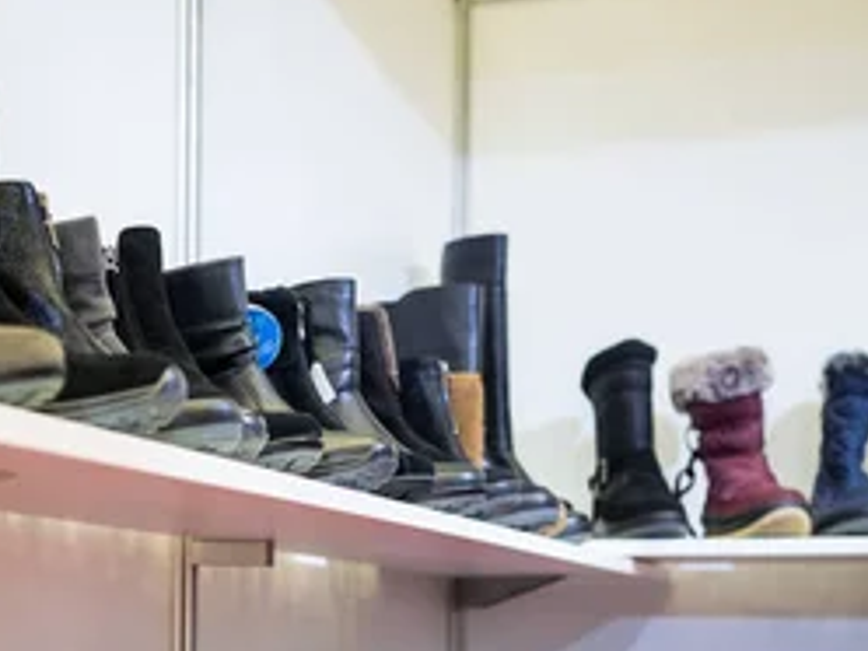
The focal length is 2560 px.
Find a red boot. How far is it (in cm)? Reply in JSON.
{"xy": [736, 446], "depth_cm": 334.9}
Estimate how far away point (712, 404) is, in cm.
336.0
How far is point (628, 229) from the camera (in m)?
3.646
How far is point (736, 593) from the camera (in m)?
3.564
